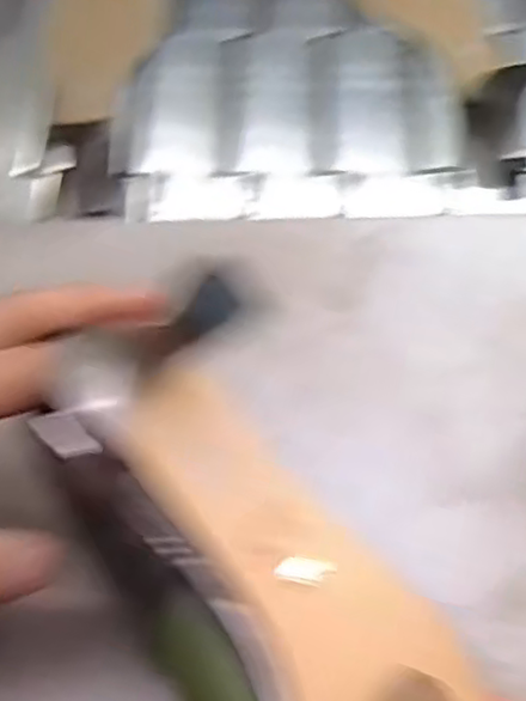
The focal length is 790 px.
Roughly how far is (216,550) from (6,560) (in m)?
0.067

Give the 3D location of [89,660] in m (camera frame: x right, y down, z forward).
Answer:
(-0.076, 0.135, 0.351)

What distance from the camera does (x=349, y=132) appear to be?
53.1 centimetres

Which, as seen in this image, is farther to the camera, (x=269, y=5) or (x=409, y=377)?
(x=269, y=5)

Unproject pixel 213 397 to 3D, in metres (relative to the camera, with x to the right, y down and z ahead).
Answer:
(-0.016, 0.015, 0.258)

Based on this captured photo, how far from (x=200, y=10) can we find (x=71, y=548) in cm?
44.5

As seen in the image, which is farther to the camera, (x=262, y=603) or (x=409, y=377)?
(x=409, y=377)

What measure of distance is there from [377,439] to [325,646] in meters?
0.142

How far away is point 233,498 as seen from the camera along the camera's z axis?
25.4 centimetres

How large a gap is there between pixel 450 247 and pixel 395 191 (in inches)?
4.05

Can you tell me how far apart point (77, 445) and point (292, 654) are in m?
0.098

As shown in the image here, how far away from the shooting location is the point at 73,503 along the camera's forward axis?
27.7cm

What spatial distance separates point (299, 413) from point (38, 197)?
0.250 meters

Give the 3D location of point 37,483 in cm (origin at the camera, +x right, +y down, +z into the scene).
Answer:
(-7.7, 4.5, 27.1)

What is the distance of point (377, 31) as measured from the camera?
0.568m

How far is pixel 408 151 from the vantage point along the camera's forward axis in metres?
0.527

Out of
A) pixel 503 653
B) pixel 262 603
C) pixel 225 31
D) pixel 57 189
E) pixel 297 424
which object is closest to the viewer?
pixel 262 603

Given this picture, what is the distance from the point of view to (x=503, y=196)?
1.677 feet

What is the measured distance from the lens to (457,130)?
53.9 centimetres

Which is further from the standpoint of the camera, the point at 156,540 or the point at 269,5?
the point at 269,5

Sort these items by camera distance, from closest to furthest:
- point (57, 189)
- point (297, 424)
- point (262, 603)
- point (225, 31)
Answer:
1. point (262, 603)
2. point (297, 424)
3. point (57, 189)
4. point (225, 31)

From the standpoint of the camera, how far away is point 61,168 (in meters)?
0.519

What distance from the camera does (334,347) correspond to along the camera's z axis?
39.5cm
